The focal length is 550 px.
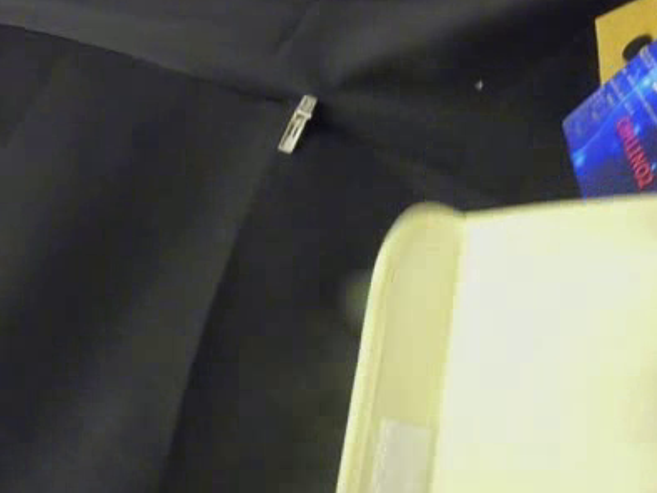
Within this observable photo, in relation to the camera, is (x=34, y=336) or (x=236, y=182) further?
(x=236, y=182)

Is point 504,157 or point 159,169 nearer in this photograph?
point 159,169

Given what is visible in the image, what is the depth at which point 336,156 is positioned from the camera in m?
0.848

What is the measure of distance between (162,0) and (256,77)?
0.695 ft

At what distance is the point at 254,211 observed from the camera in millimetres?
768

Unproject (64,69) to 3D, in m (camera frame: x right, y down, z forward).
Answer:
(-0.401, -0.329, 0.726)

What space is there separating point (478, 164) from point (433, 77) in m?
0.182

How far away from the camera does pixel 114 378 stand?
625 mm

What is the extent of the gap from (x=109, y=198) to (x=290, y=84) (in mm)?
330

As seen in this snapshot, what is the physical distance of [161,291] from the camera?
0.684 m

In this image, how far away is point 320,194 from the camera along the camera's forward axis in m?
0.815

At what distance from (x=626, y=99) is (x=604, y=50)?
19.9cm

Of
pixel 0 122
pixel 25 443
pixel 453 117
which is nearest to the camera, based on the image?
pixel 25 443

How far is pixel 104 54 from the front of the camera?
29.78 inches

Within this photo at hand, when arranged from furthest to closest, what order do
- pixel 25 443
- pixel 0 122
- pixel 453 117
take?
pixel 453 117, pixel 0 122, pixel 25 443

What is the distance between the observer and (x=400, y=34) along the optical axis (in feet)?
2.500

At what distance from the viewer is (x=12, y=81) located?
0.690 m

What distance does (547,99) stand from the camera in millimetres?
813

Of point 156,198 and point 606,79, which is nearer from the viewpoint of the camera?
point 606,79

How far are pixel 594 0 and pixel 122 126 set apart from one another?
0.674m

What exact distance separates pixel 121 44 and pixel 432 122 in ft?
1.678

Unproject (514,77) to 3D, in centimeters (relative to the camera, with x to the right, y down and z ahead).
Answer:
(27.5, -32.1, 80.5)

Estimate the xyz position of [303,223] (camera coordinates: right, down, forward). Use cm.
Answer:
(-3.7, -4.0, 79.0)
